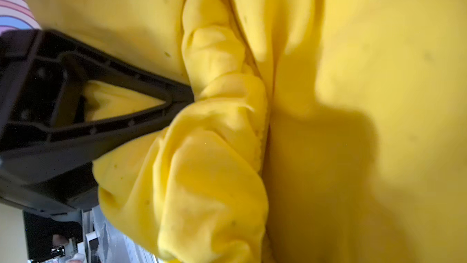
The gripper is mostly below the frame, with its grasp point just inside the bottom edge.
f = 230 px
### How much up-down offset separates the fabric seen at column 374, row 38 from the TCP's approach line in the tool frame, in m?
0.080 m up

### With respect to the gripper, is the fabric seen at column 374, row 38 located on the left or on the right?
right

